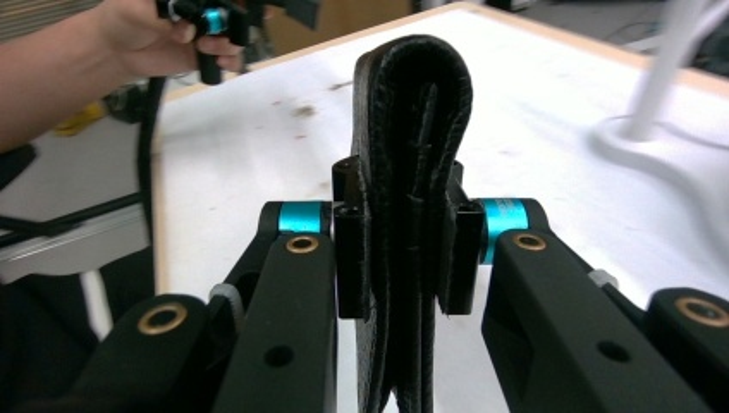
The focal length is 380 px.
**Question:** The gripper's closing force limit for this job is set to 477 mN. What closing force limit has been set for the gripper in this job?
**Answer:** 477 mN

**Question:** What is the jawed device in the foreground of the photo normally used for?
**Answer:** It is normally used for grasping and holding objects.

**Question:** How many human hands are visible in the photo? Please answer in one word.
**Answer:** One

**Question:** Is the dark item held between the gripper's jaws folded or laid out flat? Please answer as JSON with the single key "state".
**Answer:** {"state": "folded"}

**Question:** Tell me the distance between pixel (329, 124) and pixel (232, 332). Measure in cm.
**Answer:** 36.1 cm.

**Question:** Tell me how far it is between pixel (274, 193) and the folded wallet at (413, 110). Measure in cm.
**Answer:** 26.9 cm.

